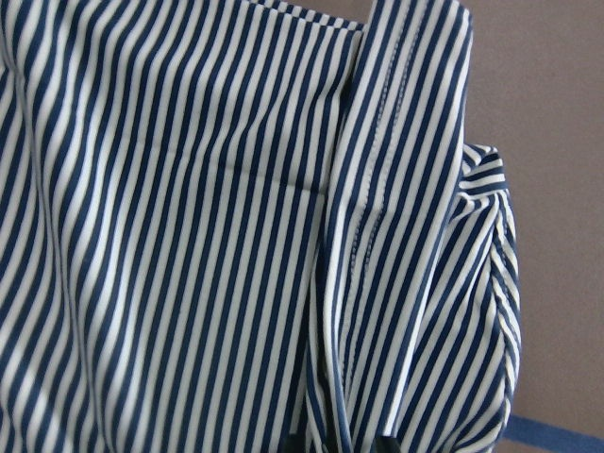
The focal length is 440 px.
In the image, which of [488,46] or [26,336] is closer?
[26,336]

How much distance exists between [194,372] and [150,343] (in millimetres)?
19

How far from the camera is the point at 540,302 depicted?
179 mm

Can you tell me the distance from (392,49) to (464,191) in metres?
0.062

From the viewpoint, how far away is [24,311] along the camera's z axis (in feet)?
0.523

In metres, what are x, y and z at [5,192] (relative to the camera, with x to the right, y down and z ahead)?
(-0.112, -0.012, 0.163)

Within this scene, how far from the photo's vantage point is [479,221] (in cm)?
16.8

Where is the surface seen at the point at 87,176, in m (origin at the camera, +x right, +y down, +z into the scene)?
(-0.079, -0.018, 0.161)

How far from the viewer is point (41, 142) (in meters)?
0.159

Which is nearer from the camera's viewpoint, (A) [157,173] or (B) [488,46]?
(A) [157,173]

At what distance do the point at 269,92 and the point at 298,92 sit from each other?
1.2 centimetres

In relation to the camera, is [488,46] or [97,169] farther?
[488,46]

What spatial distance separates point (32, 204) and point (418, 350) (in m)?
0.156

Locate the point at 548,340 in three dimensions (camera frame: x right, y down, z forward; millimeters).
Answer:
(100, 47, 177)

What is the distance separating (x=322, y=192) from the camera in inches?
6.69

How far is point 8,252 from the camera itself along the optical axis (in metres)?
0.161

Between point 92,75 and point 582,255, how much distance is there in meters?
0.210

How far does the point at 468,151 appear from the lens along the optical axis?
0.562 ft

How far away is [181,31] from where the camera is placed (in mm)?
175

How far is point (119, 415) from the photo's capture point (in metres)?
0.155

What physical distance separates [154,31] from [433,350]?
0.543 feet
